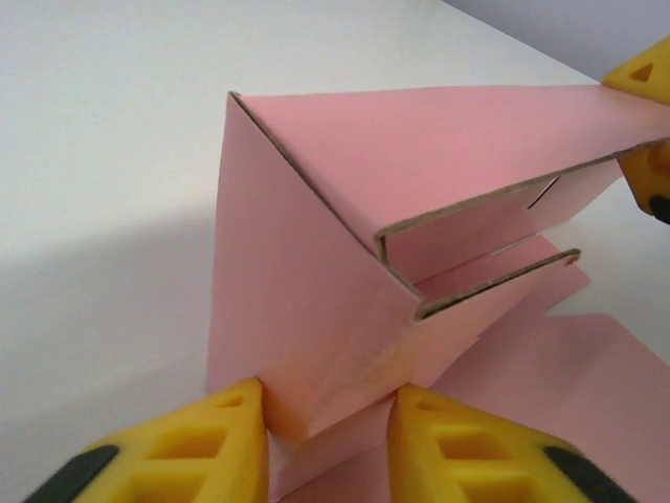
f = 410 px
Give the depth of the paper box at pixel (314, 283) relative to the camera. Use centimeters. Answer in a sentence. In camera coordinates, the paper box at pixel (314, 283) has a depth of 6.4 centimeters.
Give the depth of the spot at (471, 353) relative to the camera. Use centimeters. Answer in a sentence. In camera coordinates, the spot at (471, 353) has a depth of 17.0 centimeters.
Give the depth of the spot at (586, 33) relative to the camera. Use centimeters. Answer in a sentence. In camera coordinates, the spot at (586, 33) has a depth of 50.9 centimeters.
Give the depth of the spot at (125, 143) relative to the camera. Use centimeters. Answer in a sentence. In camera coordinates, the spot at (125, 143) has a depth of 21.3 centimeters.
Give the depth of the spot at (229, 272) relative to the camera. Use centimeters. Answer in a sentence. In camera coordinates, the spot at (229, 272) has a depth of 9.2 centimeters.
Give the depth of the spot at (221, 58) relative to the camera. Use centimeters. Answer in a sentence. In camera coordinates, the spot at (221, 58) has a depth of 30.6 centimeters.
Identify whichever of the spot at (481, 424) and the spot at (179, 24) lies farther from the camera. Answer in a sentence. Of the spot at (481, 424) and the spot at (179, 24), the more distant from the viewpoint is the spot at (179, 24).
